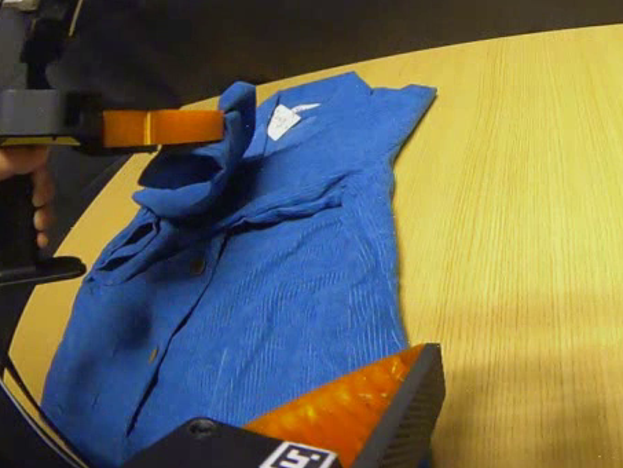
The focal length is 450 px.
When you look at this photo, can you tell me which of the two, the surface at 411,22 or the blue woven short-sleeved shirt at 245,286, is positioned farther away from the camera that took it?
=> the surface at 411,22
How far away from the viewer does the surface at 490,346 sit?
=> 24.3 cm
Next, the distance between the surface at 330,167 and the blue woven short-sleeved shirt at 245,286.
=> 16.4 cm
What's the z-distance of the surface at 337,337 from the camera?
=> 29.2 cm
Can you tell how far the surface at 512,14 is from the camera?
=> 50.7 cm
Estimate how far the surface at 337,337 lies from the surface at 367,73 in the physical scene.
=> 49.6 cm
what is the distance from camera to the surface at 367,73 minus the distance to the surface at 319,357
=> 34.7 cm
